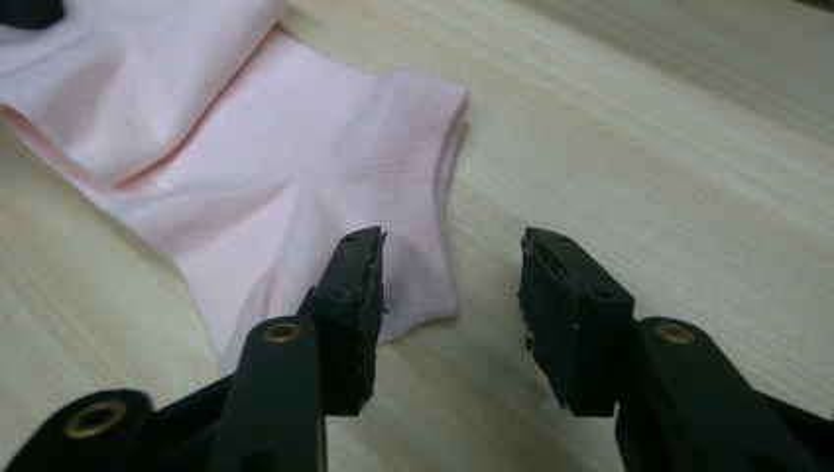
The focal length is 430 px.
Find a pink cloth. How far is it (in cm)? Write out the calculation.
Location: (250, 152)
Opposite edges: (77, 185), (447, 185)
Apparent size = 447 − 77 = 370 px
True size ≈ 11.5 cm
Distance from the camera = focal length × true size / apparent size = 430 × 11.5 / 370 = 13.4 cm
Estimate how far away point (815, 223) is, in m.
0.110
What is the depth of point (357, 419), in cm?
10.8
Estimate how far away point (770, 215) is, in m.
0.111
